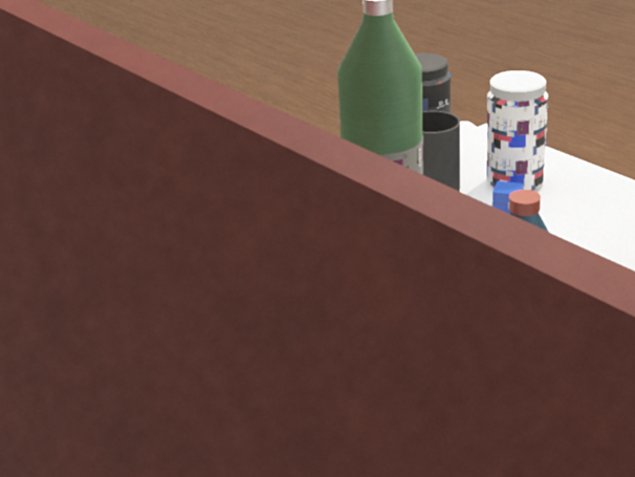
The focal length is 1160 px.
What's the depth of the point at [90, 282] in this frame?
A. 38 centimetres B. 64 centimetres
B
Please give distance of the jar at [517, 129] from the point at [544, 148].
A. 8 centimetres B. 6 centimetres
B
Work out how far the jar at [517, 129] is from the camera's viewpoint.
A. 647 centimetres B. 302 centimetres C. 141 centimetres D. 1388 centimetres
C
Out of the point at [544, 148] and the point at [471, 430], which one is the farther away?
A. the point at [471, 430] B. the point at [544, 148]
B
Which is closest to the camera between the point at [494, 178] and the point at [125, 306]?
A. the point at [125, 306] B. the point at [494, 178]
A
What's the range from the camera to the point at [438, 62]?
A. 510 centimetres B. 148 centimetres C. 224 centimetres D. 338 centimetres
B
